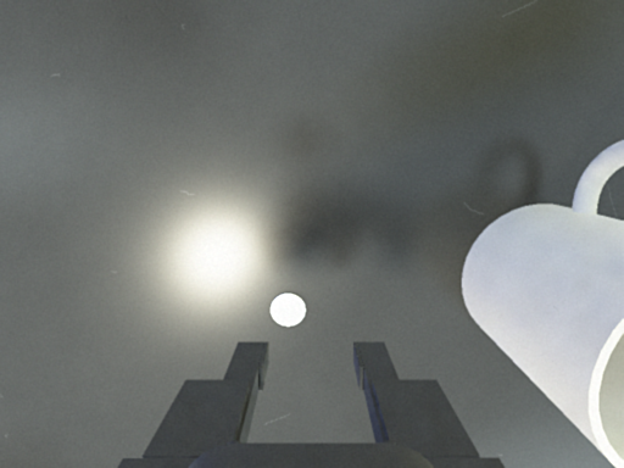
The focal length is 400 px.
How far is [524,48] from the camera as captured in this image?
197mm

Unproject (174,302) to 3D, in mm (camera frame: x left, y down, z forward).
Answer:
(77, 39, 223)

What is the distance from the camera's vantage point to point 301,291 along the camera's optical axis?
22.3 cm

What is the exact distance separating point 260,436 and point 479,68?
0.793 feet

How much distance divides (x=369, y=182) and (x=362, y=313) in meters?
0.075

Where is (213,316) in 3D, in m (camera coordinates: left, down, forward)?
(0.056, 0.047, 0.225)

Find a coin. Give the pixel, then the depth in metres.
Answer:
[288,308], 0.223 metres

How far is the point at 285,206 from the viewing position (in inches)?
8.36

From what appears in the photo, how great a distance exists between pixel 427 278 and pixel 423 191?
0.049m

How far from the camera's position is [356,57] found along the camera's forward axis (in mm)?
197

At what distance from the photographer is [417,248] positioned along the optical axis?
0.219m

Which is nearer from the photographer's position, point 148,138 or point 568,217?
point 568,217

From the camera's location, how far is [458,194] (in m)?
0.213

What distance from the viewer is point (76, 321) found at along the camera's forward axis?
22.4 cm

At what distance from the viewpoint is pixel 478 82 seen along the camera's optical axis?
200mm

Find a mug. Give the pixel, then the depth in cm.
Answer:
(560,302), 14.4 cm

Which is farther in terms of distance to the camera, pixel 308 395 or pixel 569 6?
pixel 308 395

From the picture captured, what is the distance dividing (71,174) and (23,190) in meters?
0.027
